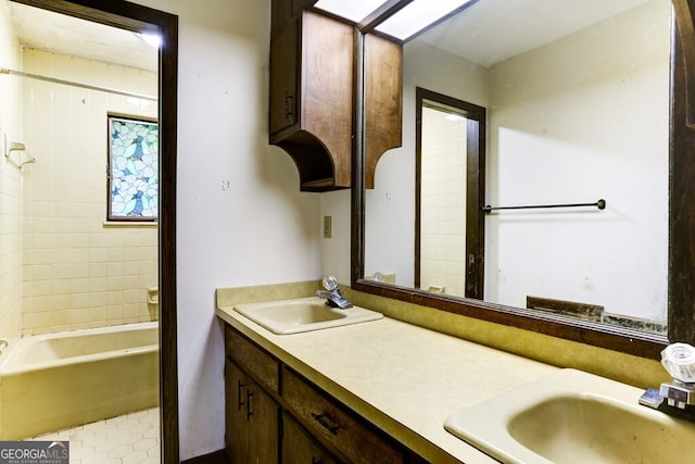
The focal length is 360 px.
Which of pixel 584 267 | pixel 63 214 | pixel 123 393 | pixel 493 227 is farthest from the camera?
pixel 63 214

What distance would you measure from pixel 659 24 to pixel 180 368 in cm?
206

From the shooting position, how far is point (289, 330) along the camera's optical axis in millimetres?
1231

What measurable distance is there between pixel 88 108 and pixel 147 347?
6.23ft

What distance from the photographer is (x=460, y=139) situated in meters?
1.61

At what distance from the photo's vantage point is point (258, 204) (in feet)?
5.91

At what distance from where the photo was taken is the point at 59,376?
6.86ft

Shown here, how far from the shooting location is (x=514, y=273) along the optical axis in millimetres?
1336

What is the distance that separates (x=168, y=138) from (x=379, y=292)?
114 cm

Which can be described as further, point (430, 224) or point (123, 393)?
point (123, 393)

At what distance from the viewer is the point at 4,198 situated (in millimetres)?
2189

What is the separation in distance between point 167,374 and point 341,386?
1.13 meters

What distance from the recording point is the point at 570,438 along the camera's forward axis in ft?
2.47

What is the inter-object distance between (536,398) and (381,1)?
1.56 metres

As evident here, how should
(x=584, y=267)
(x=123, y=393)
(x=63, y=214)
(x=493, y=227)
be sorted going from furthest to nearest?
(x=63, y=214) → (x=123, y=393) → (x=493, y=227) → (x=584, y=267)

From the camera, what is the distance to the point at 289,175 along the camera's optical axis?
1.89 m

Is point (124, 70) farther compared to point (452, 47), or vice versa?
point (124, 70)

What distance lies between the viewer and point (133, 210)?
297 cm

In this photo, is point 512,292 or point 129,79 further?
point 129,79

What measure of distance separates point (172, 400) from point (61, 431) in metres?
1.11

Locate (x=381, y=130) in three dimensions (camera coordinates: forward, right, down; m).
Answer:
(1.71, 0.16, -0.48)

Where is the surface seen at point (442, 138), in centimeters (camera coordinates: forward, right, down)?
(168, 45, -44)

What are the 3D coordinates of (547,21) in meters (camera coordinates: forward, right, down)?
(1.32, 0.74, -0.78)
